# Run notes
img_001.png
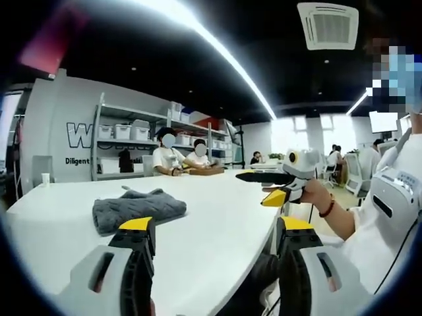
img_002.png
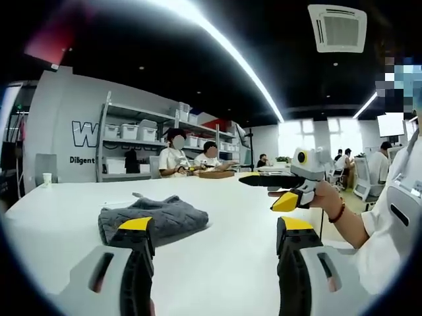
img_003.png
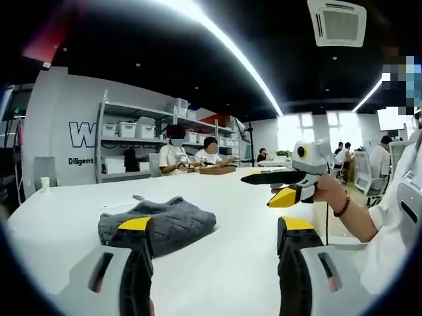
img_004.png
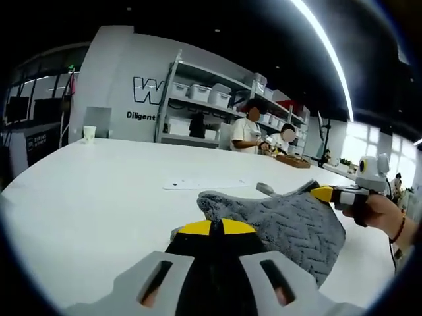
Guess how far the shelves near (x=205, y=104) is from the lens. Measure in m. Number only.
2.028
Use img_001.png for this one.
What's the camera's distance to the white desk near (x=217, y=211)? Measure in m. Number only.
0.406
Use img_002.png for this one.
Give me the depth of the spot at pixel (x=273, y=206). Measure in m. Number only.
0.188
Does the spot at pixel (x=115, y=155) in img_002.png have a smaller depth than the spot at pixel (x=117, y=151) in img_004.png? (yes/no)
no
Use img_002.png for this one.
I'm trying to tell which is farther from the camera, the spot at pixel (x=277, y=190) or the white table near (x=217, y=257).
spot at pixel (x=277, y=190)
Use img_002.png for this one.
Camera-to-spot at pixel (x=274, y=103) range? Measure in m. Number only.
3.577
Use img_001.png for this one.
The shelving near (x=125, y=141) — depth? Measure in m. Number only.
1.973
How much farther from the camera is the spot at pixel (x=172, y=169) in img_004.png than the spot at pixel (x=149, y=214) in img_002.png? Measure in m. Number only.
0.188
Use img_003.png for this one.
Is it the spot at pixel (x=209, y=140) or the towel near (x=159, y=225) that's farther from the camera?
spot at pixel (x=209, y=140)
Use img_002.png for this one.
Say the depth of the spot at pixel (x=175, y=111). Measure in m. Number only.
2.977
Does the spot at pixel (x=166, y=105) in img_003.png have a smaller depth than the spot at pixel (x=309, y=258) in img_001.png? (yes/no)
no
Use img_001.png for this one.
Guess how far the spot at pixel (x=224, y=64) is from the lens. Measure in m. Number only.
2.413
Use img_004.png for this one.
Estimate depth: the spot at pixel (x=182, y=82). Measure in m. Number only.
2.278
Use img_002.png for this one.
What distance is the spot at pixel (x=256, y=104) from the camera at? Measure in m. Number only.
4.202
